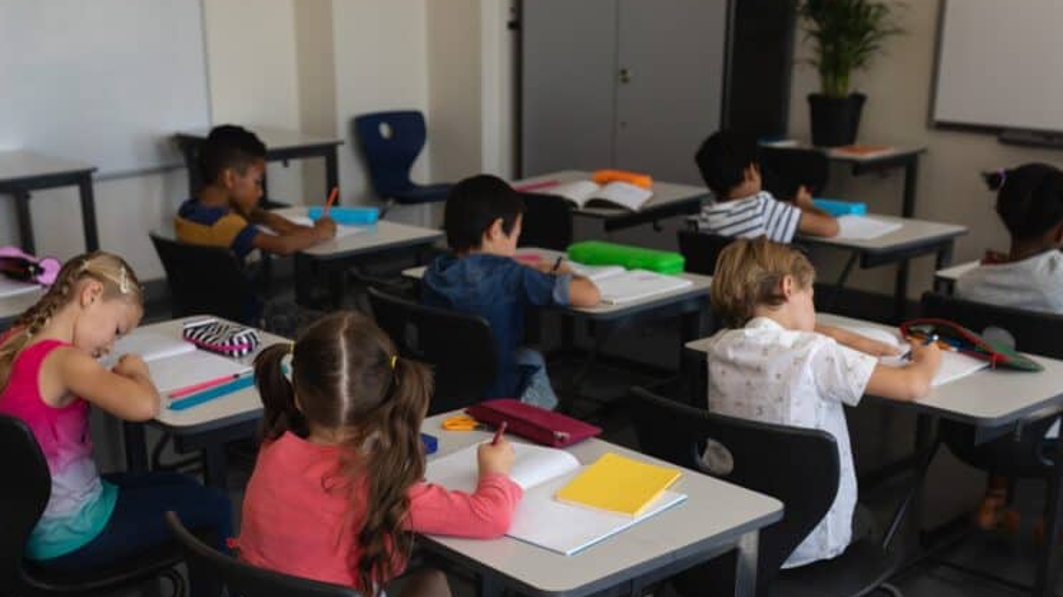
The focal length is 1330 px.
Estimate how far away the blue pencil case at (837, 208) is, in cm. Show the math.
Edge pixels: (814, 206), (867, 211)
Actual span ~ 19.9 cm
Span in the image = sqrt((867 - 814)**2 + (211 - 206)**2) = 53 px
Distance from the camera = focal length * actual span / span in the image = 1330 * 19.9 / 53 = 499.4 cm
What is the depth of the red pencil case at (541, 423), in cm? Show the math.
Edge pixels: (472, 405), (592, 438)
Actual span ~ 22.9 cm
Span in the image = sqrt((592 - 472)**2 + (438 - 405)**2) = 124 px
Distance from the camera = focal length * actual span / span in the image = 1330 * 22.9 / 124 = 245.6 cm
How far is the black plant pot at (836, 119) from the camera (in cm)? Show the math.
Edge pixels: (806, 100), (866, 100)
Actual span ~ 27.7 cm
Span in the image = 866 - 806 = 60 px
Distance from the camera = focal length * actual span / span in the image = 1330 * 27.7 / 60 = 614.0 cm
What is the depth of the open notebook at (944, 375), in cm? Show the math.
Edge pixels: (844, 320), (965, 378)
Actual span ~ 28.9 cm
Span in the image = sqrt((965 - 844)**2 + (378 - 320)**2) = 134 px
Distance from the camera = focal length * actual span / span in the image = 1330 * 28.9 / 134 = 286.8 cm
